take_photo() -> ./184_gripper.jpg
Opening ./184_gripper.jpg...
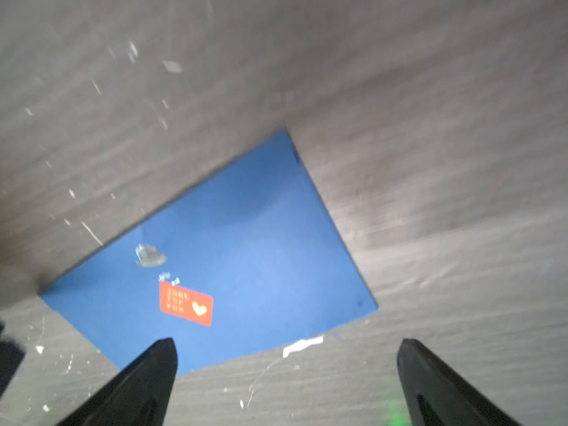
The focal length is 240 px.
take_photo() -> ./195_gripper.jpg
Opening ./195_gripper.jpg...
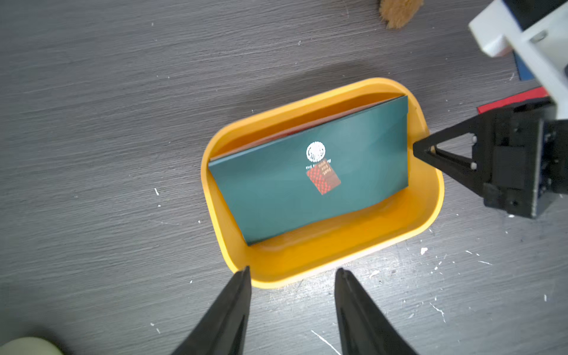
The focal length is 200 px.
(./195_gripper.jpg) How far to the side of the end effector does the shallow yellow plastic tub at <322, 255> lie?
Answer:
right: 38 mm
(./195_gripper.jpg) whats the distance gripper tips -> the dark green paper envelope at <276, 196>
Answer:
123 mm
